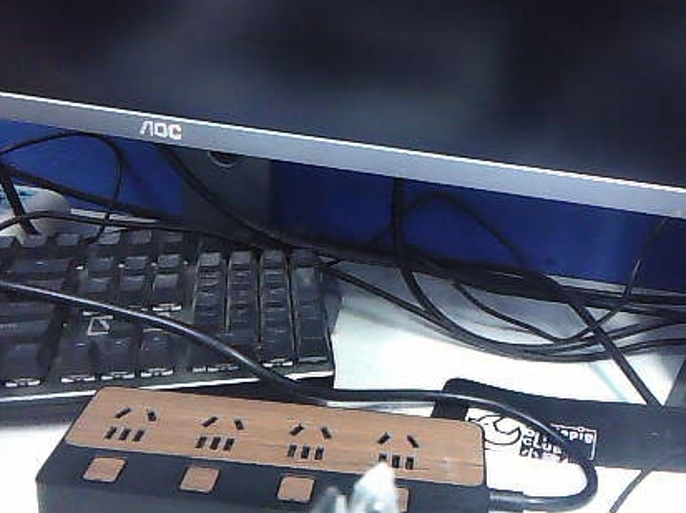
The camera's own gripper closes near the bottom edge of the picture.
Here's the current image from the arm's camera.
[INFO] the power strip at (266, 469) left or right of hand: Left
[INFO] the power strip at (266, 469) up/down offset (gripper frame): 204 millimeters down
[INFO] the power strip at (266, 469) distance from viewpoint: 347 millimeters
